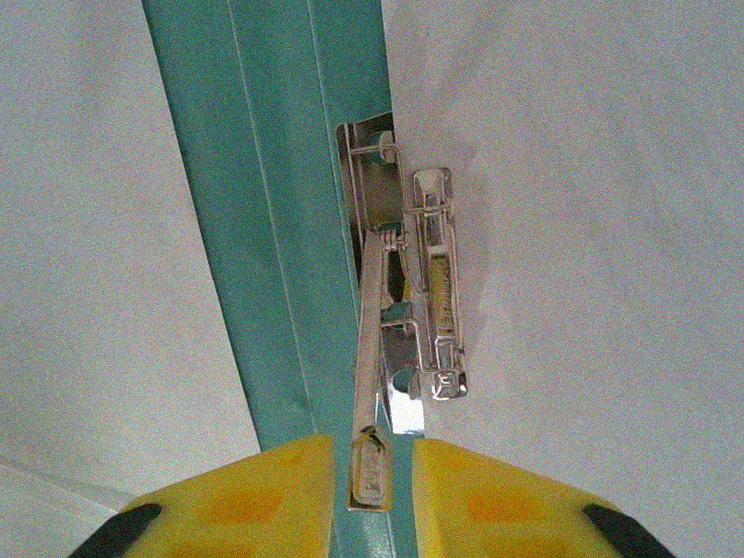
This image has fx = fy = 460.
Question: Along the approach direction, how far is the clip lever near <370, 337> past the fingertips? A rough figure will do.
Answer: 24 millimetres or so.

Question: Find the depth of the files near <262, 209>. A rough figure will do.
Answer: It's roughly 129 millimetres from the lens.

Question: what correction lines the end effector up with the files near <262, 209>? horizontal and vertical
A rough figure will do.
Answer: Needs 32 millimetres to the left and 36 millimetres up to point at the files near <262, 209>.

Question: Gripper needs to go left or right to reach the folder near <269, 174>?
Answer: left

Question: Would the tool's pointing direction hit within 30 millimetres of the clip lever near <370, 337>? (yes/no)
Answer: Yes

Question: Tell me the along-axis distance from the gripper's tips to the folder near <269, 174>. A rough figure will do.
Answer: It's 57 millimetres.

